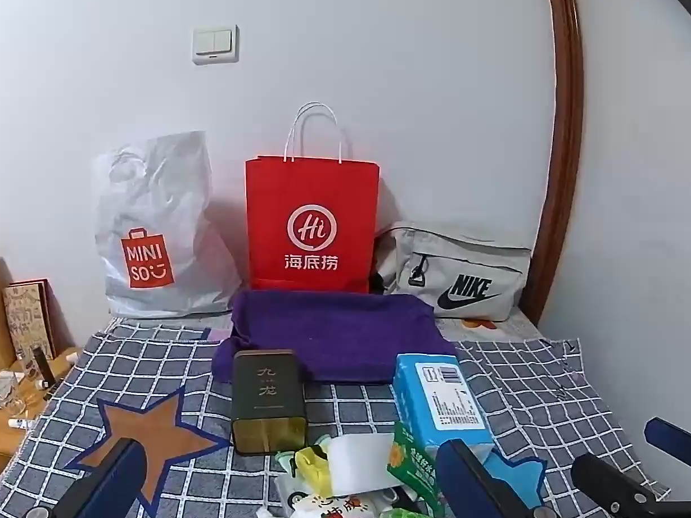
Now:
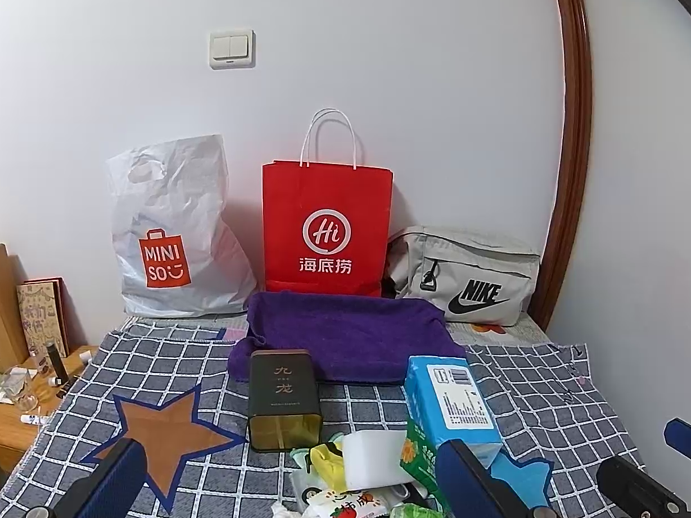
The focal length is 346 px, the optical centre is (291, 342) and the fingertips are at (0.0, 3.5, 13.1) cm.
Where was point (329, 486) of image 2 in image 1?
[315, 491]
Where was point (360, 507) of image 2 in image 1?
[347, 512]
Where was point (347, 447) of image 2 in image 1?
[332, 452]
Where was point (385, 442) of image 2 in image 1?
[372, 446]
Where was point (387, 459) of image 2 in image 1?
[373, 464]
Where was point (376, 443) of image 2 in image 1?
[362, 448]
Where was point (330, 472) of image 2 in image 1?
[316, 478]
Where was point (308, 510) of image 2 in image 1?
[294, 516]
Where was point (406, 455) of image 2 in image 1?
[393, 459]
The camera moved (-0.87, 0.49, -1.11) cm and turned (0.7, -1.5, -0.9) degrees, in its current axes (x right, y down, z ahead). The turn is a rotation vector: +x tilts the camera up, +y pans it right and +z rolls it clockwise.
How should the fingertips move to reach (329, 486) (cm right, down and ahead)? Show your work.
In image 1: (315, 491)
Lens distortion: small
With the camera's turn undone = (315, 491) rotated by (-0.7, 1.5, 0.9) degrees = (322, 497)
Parallax in y = 497 - 486 = 11 px
Pixels from centre = 497 - 342 = 155 px
Depth = (focal length · move down - pixels from centre · move ahead) / parallax = (346 · 0.49 - 155 · (-1.11)) / 11 = (169.54 - (-172.05)) / 11 = 341.59 / 11 = 31.1 cm
Right of the camera ≈ 3.7 cm
Down from the camera ≈ 13.8 cm
Offset = (right, down, depth) - fingertips = (3.7, 13.8, 31.1) - (0.0, 3.5, 13.1) = (3.7, 10.3, 18.0) cm
Is that point where the fingertips would close? no
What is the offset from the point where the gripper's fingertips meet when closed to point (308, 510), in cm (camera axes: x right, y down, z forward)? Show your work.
In image 1: (294, 516)
Lens distortion: large, but it mostly cancels out here
With the camera's turn undone = (294, 516) rotated by (-0.7, 1.5, 0.9) degrees = (300, 522)
Parallax in y = 522 - 510 = 12 px
Pixels from centre = 522 - 342 = 180 px
Depth = (focal length · move down - pixels from centre · move ahead) / parallax = (346 · 0.49 - 180 · (-1.11)) / 12 = (169.54 - (-199.8)) / 12 = 369.34 / 12 = 30.8 cm
Right of the camera ≈ 1.6 cm
Down from the camera ≈ 16.3 cm
Offset = (right, down, depth) - fingertips = (1.6, 16.3, 30.8) - (0.0, 3.5, 13.1) = (1.6, 12.8, 17.7) cm
Is that point where the fingertips would close? no
